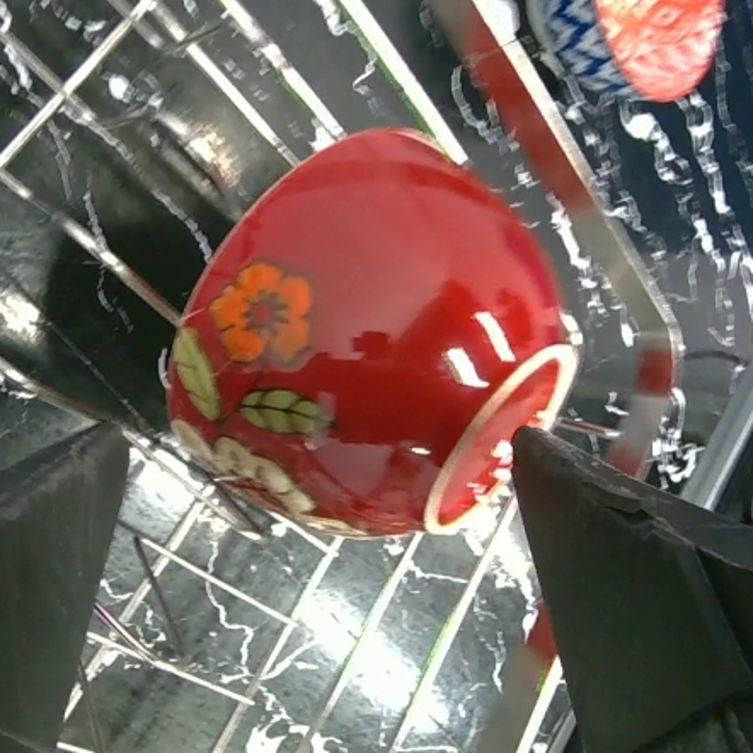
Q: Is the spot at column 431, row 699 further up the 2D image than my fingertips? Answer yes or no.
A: No
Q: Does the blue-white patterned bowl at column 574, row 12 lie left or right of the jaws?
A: Right
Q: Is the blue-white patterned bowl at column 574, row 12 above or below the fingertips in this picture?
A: Above
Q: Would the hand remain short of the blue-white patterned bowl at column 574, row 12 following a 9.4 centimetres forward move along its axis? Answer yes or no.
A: Yes
